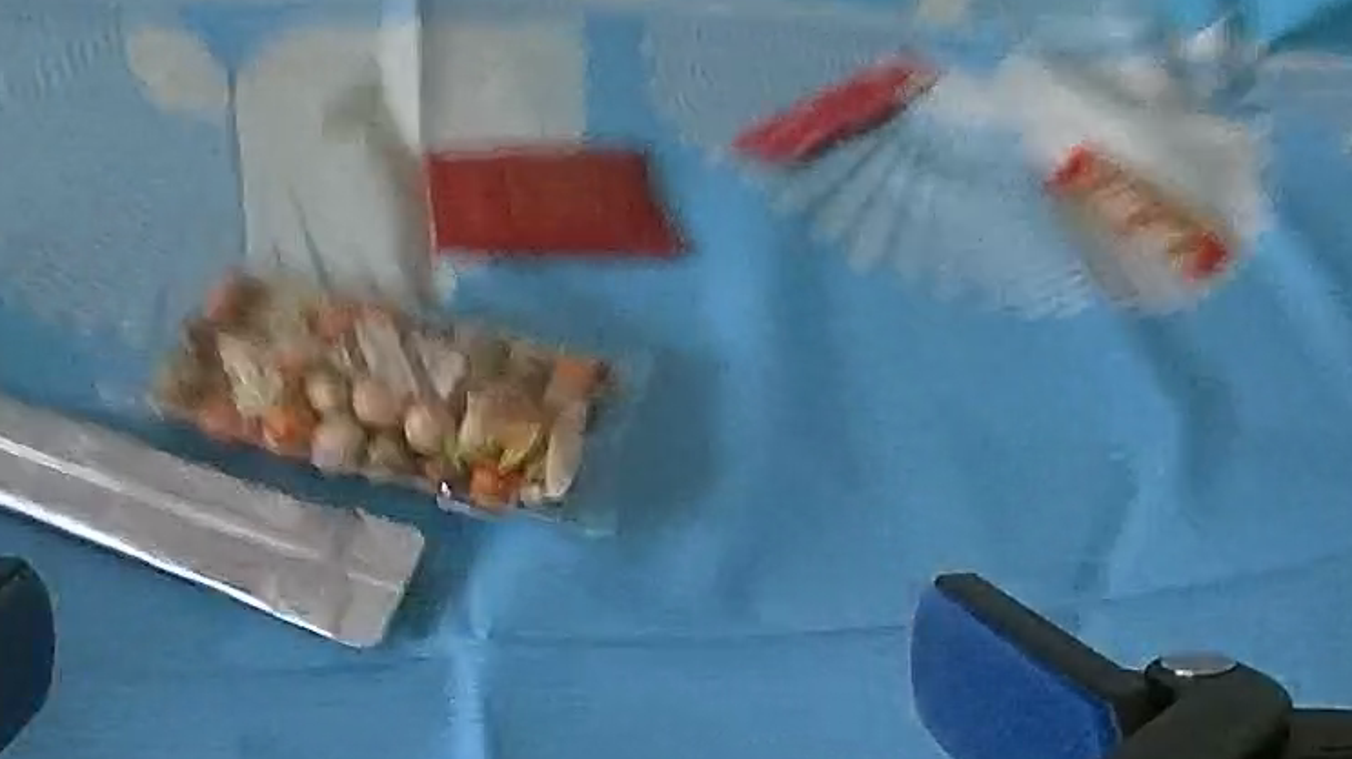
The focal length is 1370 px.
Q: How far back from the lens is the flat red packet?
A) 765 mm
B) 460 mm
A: B) 460 mm
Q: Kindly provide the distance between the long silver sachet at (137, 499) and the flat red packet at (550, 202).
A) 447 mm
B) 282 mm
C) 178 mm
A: C) 178 mm
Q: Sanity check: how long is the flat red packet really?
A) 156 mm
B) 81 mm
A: B) 81 mm
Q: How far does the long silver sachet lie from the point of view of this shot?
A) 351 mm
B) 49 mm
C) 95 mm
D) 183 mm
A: A) 351 mm
